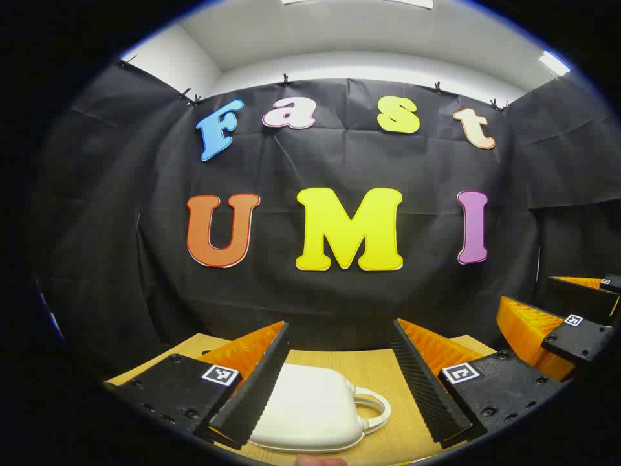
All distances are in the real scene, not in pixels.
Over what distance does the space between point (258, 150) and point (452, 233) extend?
78.7 cm

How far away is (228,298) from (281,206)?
16.13 inches

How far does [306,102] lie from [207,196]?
569 millimetres

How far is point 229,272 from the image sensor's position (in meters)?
0.66

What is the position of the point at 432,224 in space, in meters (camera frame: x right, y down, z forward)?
(0.415, -0.033, 0.612)

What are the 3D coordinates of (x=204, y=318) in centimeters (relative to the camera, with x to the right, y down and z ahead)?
(-43.4, 37.0, 66.3)

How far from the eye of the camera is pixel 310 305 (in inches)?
24.77

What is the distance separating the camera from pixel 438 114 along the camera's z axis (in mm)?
624

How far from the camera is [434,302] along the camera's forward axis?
23.36 inches

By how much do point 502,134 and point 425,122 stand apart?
441 mm

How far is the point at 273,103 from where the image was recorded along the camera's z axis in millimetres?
705

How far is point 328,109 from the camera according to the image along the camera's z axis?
0.68m

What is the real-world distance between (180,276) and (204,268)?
0.13 m

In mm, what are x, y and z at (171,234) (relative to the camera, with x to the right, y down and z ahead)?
(-565, 5, 688)

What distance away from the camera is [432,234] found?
610 mm

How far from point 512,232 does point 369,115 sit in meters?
0.80

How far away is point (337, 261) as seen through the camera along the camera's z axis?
2.061ft

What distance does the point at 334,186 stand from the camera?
0.66 metres
